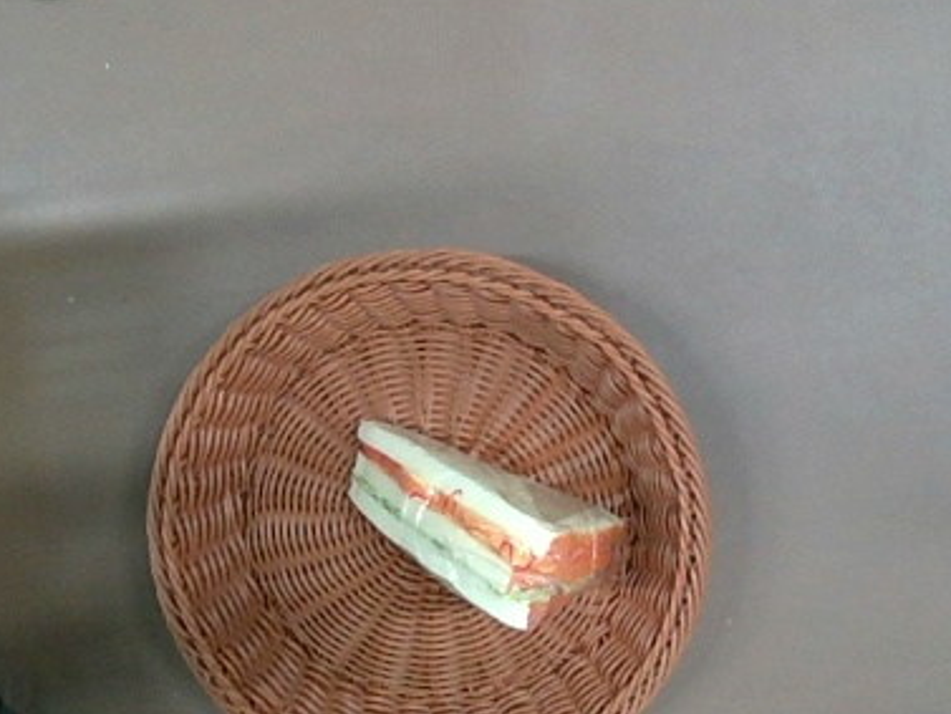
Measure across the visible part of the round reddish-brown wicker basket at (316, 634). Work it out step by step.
True size ≈ 28.7 cm
Edge pixels: (153, 544), (706, 507)
Size in pixels = √((706 − 153)² + (544 − 507)²) = 554 px
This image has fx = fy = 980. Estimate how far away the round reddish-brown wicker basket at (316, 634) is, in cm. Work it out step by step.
Distance = focal length × true size / size in pixels = 980 × 28.7 / 554 = 50.8 cm
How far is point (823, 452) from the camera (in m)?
0.560
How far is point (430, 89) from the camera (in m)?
0.540
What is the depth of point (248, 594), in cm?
54.6
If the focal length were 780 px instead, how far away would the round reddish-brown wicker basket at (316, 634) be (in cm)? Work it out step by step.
Distance = focal length × true size / size in pixels = 780 × 28.7 / 554 = 40.4 cm
